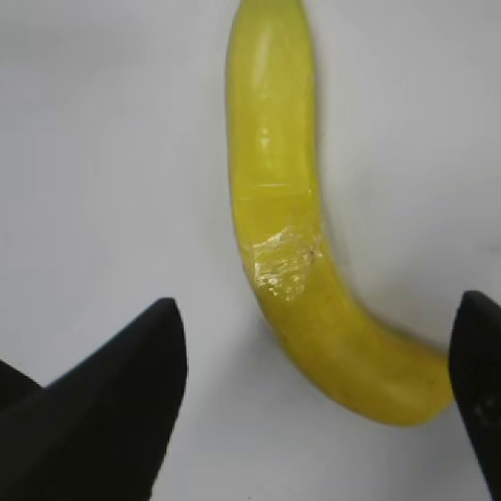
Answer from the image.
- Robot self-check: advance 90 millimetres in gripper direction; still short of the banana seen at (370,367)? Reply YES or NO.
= NO
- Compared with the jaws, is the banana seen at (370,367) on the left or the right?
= right
